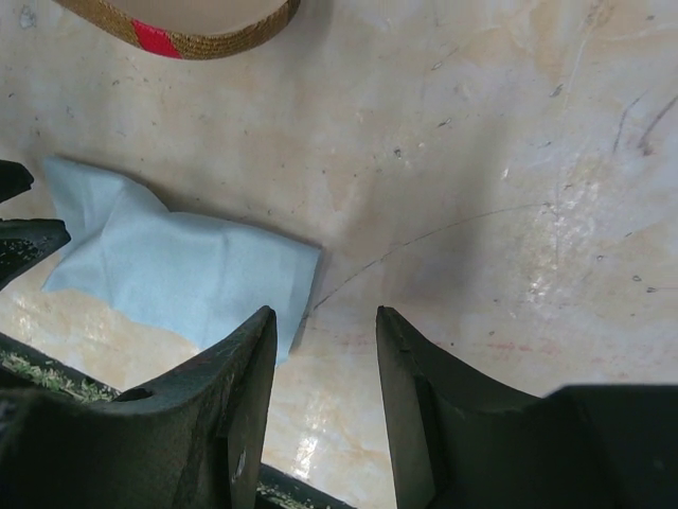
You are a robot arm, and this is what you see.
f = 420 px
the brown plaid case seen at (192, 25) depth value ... 102 mm.
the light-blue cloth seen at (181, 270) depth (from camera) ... 177 mm.
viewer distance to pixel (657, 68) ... 114 mm.
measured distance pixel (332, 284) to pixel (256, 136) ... 63 mm.
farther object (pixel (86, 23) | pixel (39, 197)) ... Pixel (39, 197).
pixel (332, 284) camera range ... 162 mm.
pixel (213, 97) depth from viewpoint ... 155 mm.
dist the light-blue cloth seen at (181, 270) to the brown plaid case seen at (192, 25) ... 103 mm.
